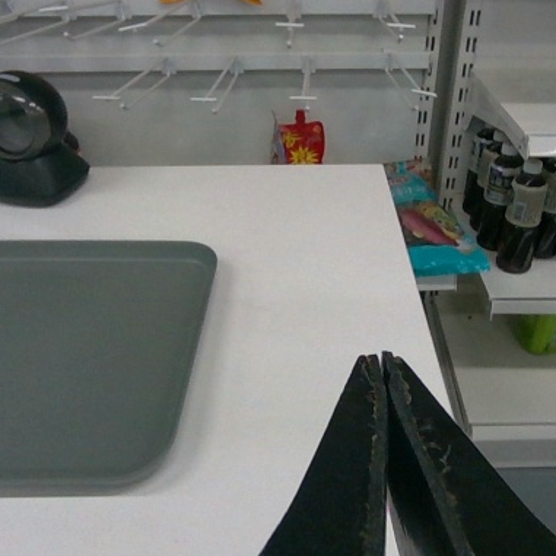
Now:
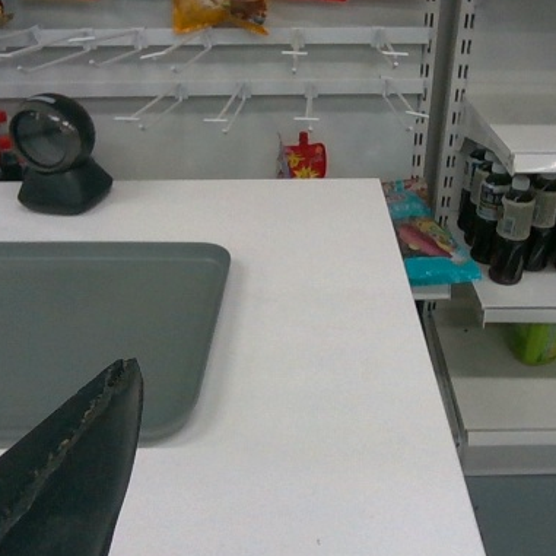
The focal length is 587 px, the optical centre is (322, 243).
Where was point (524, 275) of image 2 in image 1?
[534, 262]
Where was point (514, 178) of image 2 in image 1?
[526, 162]
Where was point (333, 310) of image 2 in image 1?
[332, 321]
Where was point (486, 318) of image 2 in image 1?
[494, 310]
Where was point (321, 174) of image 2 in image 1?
[319, 155]
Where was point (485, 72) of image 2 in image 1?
[495, 45]
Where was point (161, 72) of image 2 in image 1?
[146, 45]
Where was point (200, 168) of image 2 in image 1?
[190, 148]
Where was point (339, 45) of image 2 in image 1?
[338, 16]
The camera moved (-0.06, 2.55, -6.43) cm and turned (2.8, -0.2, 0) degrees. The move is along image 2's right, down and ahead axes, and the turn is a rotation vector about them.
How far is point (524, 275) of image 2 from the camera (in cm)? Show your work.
Same point in image 1: (534, 262)
Lens distortion: small
With the camera's turn undone = (534, 262) rotated by (-2.8, 0.2, 0) degrees = (537, 291)
Shift in y = 291 - 275 = 16 px
Pixels from centre = 291 - 243 = 48 px
Depth = (focal length × move down - pixels from centre × move ahead) / shift = (587 × 2.55 - 48 × (-6.43)) / 16 = (1496.85 - (-308.64)) / 16 = 1805.49 / 16 = 112.8 cm
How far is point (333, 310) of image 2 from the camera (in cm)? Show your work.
Same point in image 1: (332, 321)
Lens distortion: small
With the camera's turn undone = (332, 321) rotated by (-2.8, 0.2, 0) degrees = (334, 350)
Shift in y = 350 - 310 = 40 px
Pixels from centre = 350 - 243 = 107 px
Depth = (focal length × move down - pixels from centre × move ahead) / shift = (587 × 2.55 - 107 × (-6.43)) / 40 = (1496.85 - (-688.01)) / 40 = 2184.86 / 40 = 54.6 cm
